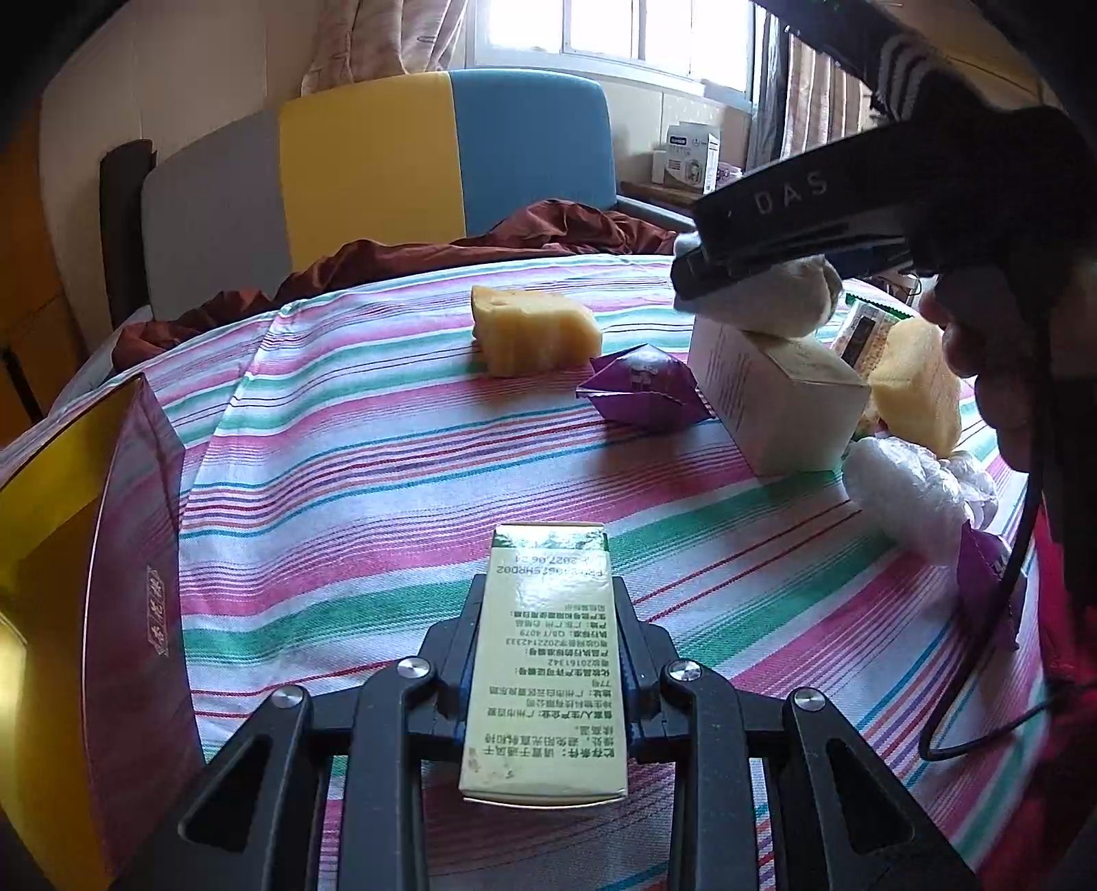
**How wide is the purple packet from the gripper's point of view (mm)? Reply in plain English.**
I'd estimate 47mm.

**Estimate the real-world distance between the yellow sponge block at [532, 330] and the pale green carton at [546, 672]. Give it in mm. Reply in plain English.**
172mm

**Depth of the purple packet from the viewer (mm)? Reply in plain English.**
It's roughly 168mm from the lens.

